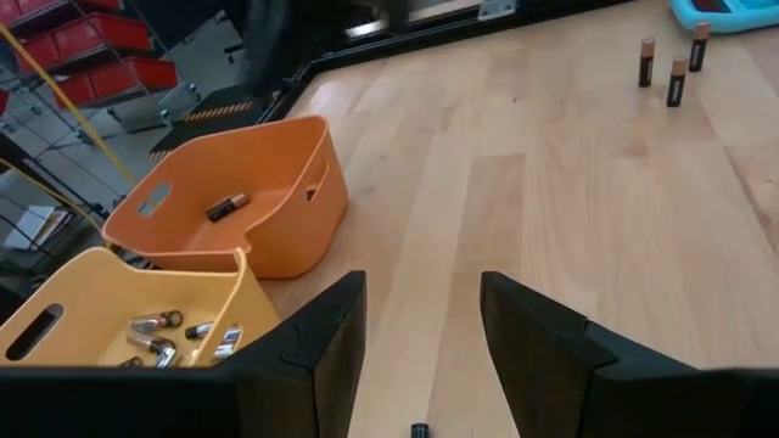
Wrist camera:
Does shifting the gripper rightward move it away from the yellow bin at (99, 292)? (Y/N) Answer: Y.
To bring the orange bin at (272, 162) to the yellow bin at (99, 292), should the robot move it toward the left or the right side of the image? Answer: Left.
what's the camera-frame offset from the small battery at (147, 323) to the orange bin at (272, 162) (left/right, up/down, forward/back)? No need to be exact. Answer: 3 in to the right; 6 in up; 3 in forward.
Is 4.6 in of forward travel too little to carry the fingertips to the point where they line up with the yellow bin at (99, 292)? (Y/N) Answer: Y.
